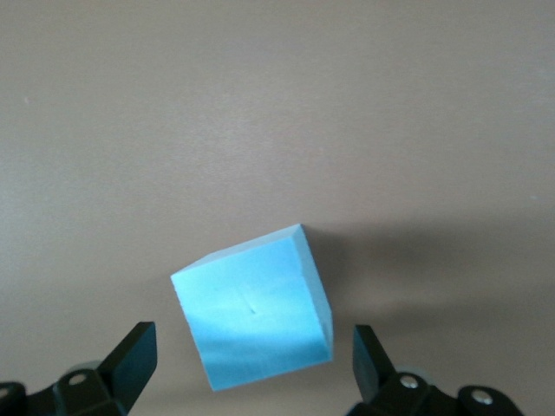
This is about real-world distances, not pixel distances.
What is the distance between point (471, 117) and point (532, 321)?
126 mm

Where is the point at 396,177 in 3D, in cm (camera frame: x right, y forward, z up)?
(7.1, 20.3, 1.9)

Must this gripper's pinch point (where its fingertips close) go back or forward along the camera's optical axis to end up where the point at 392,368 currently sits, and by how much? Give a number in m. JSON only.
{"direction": "back", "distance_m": 0.049}

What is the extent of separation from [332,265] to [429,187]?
75 mm

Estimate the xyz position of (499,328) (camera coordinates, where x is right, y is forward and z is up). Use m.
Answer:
(0.132, 0.199, -0.071)

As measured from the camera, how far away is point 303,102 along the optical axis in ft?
0.68

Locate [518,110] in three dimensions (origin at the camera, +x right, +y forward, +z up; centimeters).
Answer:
(13.9, 19.3, 5.7)

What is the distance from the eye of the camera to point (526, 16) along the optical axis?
19.1cm

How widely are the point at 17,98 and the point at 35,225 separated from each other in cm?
8.9

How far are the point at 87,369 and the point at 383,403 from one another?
0.10 m

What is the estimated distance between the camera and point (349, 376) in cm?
21.1

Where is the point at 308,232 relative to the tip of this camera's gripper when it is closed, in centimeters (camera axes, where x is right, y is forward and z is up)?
(2.9, 4.7, 4.5)

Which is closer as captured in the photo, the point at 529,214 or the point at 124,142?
the point at 529,214

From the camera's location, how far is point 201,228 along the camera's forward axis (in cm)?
21.9

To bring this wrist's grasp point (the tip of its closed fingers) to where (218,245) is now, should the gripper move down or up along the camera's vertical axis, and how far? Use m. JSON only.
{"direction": "up", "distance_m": 0.036}

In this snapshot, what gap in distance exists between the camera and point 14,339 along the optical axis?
0.24 metres

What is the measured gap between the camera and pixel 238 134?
0.21 metres

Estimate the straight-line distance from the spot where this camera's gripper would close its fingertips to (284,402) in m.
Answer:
0.09

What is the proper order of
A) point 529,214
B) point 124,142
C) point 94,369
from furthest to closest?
point 124,142 > point 529,214 > point 94,369

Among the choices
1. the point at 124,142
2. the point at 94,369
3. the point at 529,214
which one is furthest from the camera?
the point at 124,142

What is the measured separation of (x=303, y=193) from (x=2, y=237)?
21.7cm

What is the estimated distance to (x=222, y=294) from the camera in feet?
0.51

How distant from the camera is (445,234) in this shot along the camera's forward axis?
20.1cm

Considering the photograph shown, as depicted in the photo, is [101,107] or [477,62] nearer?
[477,62]

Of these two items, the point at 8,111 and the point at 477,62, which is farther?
the point at 8,111

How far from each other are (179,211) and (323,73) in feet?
0.42

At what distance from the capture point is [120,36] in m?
0.22
